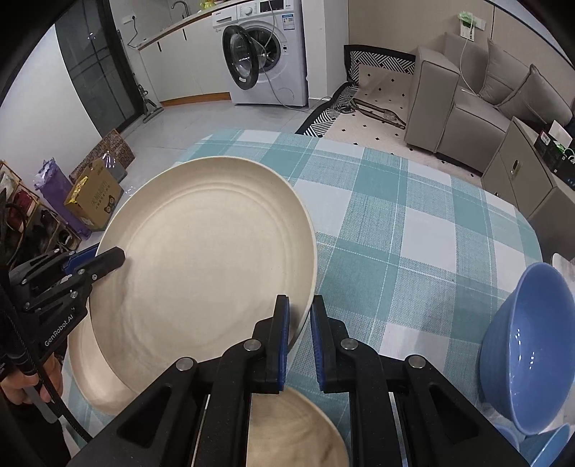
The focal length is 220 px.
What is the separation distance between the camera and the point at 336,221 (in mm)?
253

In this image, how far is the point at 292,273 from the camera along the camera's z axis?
0.142 meters

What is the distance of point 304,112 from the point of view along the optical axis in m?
1.244

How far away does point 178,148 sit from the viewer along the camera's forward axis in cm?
119.5

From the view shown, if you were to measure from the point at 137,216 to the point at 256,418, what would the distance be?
0.702ft

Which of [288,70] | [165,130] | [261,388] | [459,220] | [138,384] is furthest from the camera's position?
[165,130]

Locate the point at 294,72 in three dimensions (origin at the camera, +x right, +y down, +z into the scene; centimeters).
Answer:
(-2.2, -108.2, 103.9)

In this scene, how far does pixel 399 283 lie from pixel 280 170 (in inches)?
8.67

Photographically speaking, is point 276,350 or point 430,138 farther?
point 430,138

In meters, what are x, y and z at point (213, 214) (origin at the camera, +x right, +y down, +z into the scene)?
(-0.069, -0.028, 0.170)

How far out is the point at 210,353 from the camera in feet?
0.427

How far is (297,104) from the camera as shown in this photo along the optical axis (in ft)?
4.068

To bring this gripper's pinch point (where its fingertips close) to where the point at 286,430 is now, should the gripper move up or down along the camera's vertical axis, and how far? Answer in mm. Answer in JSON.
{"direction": "down", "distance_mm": 121}

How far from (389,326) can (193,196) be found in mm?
219

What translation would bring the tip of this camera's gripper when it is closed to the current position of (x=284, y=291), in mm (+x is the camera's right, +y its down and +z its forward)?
(-10, -9, 11)

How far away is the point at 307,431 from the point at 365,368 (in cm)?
13.8

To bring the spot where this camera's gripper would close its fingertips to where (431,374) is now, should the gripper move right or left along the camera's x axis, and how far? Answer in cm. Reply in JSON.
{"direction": "right", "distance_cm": 4.4}

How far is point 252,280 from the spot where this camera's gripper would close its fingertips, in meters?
0.041

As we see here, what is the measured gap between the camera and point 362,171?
0.292 m

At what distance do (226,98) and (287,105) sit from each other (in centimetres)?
65.7

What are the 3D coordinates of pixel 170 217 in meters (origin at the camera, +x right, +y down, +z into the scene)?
(-0.113, -0.027, 0.171)

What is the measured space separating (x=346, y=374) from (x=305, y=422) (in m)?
0.126

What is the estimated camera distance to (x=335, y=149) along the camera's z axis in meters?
0.319

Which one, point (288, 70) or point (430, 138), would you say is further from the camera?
point (288, 70)

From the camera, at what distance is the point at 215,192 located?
0.176 meters

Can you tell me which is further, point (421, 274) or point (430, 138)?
point (430, 138)

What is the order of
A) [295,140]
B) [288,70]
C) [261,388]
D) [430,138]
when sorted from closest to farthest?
1. [261,388]
2. [295,140]
3. [430,138]
4. [288,70]
